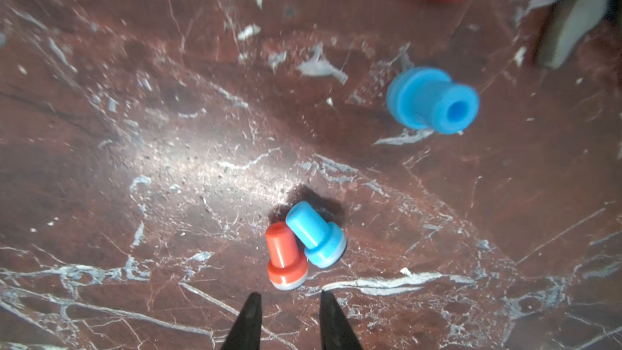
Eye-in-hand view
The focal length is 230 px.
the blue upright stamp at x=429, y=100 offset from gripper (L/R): right 2.2 inches
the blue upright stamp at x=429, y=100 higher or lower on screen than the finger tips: higher
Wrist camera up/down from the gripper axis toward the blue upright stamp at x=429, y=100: up
